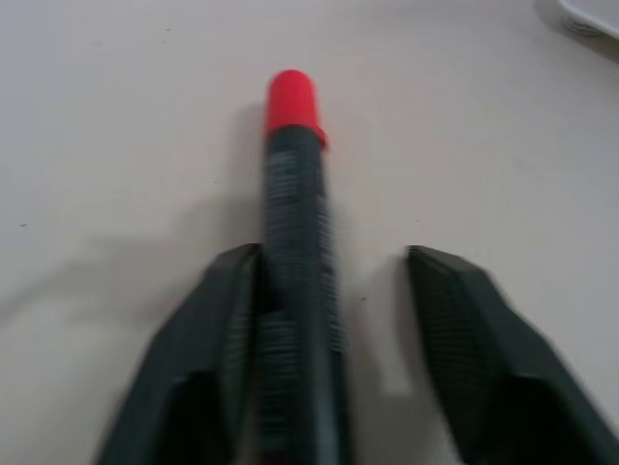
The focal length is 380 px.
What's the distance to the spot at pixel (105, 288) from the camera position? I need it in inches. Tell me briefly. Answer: I'd estimate 3.9 in.
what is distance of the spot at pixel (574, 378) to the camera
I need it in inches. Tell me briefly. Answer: Approximately 2.4 in.
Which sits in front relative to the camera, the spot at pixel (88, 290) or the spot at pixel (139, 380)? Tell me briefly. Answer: The spot at pixel (139, 380) is nearer.
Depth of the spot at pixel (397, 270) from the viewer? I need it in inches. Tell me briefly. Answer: About 3.9 in from the camera.
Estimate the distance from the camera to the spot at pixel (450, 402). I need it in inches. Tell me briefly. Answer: Its depth is about 3.0 in.
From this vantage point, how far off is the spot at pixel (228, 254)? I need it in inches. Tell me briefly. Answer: That's 3.5 in.
